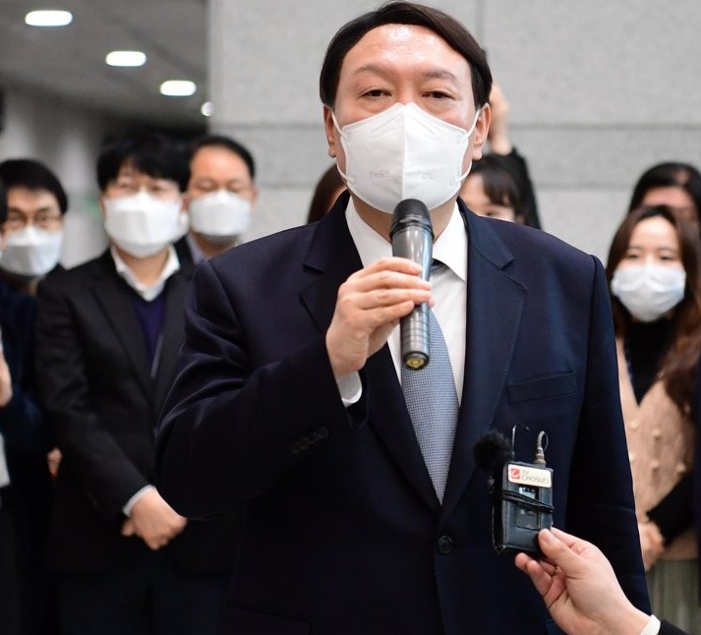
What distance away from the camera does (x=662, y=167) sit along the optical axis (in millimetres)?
4531

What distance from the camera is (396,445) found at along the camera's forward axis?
185 cm

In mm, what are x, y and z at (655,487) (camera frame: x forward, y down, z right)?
(3706, 435, 782)

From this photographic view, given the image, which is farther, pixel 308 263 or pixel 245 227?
pixel 245 227

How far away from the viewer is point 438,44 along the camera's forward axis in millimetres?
1970

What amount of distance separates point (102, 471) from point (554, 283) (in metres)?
1.95

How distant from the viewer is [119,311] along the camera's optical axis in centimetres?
391

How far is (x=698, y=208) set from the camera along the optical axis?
4378 millimetres

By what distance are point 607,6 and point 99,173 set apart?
213cm

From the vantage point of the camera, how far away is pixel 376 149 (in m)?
1.93

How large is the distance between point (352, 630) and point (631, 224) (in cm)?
227

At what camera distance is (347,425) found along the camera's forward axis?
1755mm

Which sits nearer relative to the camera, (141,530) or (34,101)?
(141,530)

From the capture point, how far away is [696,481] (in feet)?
11.6

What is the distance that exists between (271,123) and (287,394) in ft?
12.5

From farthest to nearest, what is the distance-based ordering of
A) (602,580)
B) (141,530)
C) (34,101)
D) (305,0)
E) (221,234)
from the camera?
(34,101) → (305,0) → (221,234) → (141,530) → (602,580)

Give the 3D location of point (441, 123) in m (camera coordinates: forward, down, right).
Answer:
(1.97, -0.26, 0.12)

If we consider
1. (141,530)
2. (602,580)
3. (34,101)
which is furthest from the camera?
(34,101)

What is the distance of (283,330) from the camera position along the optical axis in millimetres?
1923

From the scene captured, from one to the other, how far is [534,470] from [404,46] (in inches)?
23.6

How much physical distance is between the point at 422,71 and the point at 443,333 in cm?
35

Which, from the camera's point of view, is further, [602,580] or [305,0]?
[305,0]

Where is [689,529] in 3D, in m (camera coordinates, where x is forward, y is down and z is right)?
(3.69, 0.54, 0.87)
